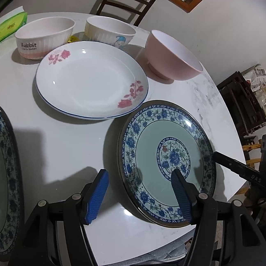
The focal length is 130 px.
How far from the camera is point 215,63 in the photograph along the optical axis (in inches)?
50.73

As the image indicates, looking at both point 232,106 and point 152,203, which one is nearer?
point 152,203

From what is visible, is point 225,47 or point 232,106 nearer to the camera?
point 225,47

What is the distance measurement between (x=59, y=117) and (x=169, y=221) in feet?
0.610

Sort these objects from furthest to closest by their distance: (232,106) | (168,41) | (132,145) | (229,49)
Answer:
(232,106) > (229,49) > (168,41) > (132,145)

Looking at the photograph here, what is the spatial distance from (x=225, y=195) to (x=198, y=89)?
332mm

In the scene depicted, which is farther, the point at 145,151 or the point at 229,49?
the point at 229,49

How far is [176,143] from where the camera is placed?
19.7 cm

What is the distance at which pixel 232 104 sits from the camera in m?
1.489

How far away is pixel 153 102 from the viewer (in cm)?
18.8

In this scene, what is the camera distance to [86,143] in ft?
0.462

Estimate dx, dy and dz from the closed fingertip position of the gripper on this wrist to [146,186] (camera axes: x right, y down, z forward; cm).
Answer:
(0.8, 2.3, 1.3)

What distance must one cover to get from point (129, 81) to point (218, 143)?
280 mm

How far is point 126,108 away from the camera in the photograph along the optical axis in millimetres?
163

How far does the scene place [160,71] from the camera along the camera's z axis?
240 millimetres

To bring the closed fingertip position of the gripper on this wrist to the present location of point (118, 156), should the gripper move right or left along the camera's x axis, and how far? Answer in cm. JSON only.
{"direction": "left", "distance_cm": 2.2}

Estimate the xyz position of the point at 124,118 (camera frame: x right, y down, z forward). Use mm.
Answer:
(-12, -21, 180)

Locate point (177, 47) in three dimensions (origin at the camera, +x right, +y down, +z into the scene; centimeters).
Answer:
(11.8, -23.9, 27.1)

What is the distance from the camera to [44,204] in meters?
0.059

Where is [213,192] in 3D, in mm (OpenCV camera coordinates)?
(142, 104, 171)

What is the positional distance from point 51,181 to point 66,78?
0.478 feet

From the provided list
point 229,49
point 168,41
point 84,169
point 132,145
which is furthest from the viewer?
point 229,49

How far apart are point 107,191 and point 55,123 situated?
102 millimetres

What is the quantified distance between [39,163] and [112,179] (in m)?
0.086

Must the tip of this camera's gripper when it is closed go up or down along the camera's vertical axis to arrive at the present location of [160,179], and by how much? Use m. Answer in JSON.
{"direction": "down", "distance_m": 0.020}

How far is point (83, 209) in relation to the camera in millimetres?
65

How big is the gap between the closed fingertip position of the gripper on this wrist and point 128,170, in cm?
1.4
